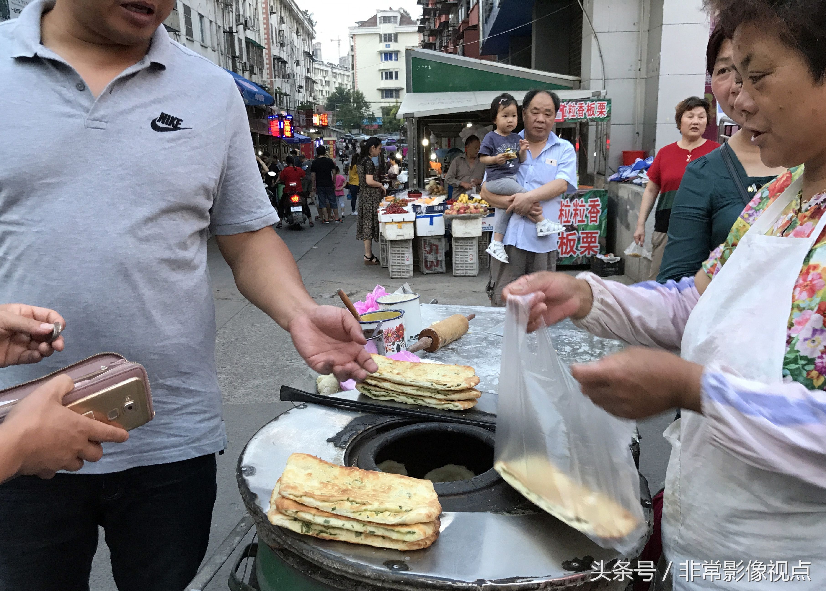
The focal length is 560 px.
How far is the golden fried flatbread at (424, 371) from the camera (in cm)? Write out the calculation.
Edges: (378, 368), (479, 381)
Actual size: about 37.4 cm
Apparent size = sqrt((479 - 378)^2 + (381 - 368)^2) = 102 px
Depth = focal length * actual size / apparent size = 560 * 37.4 / 102 = 205.3 cm
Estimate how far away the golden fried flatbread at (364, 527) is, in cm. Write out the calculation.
Edges: (275, 507), (433, 532)
Actual size: about 36.0 cm
Apparent size = sqrt((433 - 275)^2 + (532 - 507)^2) = 160 px
Depth = focal length * actual size / apparent size = 560 * 36.0 / 160 = 126.0 cm
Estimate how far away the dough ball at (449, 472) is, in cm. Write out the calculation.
Edges: (423, 476), (474, 473)
Actual size: about 19.1 cm
Apparent size = sqrt((474 - 423)^2 + (476 - 473)^2) = 51 px
Depth = focal length * actual size / apparent size = 560 * 19.1 / 51 = 209.7 cm
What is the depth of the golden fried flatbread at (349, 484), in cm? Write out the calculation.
Edges: (281, 476), (440, 511)
Actual size: about 39.3 cm
Apparent size = sqrt((440 - 281)^2 + (511 - 476)^2) = 163 px
Depth = focal length * actual size / apparent size = 560 * 39.3 / 163 = 135.0 cm
